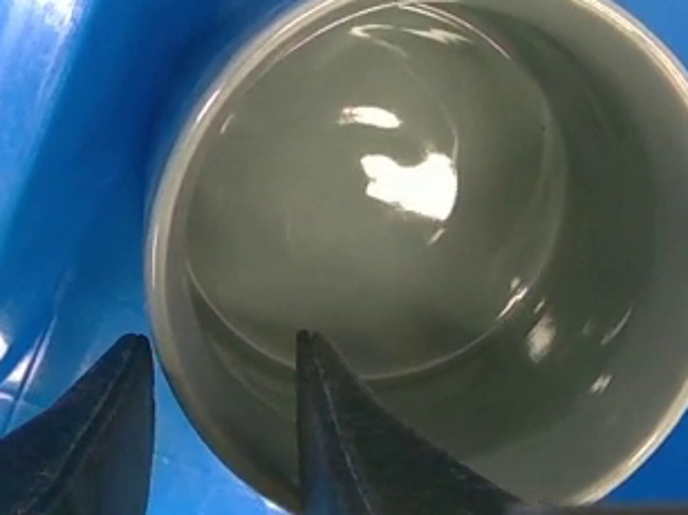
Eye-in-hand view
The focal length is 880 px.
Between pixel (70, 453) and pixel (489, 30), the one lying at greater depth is pixel (489, 30).
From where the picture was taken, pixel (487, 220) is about 19.5 centimetres away.
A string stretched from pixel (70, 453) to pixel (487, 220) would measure 12.3 centimetres.
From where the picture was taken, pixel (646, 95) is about 14.1 centimetres away.
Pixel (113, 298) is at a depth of 21.3 centimetres.
